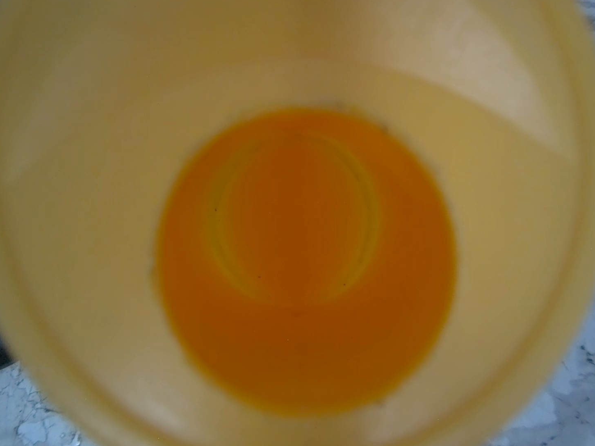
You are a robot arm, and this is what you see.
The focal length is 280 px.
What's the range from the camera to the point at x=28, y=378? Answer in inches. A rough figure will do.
Depth: 6 in.
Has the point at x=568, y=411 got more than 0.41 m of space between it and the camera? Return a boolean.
False
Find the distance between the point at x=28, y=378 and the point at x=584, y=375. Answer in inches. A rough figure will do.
approx 16 in
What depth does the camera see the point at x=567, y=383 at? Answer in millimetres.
It's roughly 215 mm from the lens.
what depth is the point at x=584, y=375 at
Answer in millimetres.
About 218 mm.
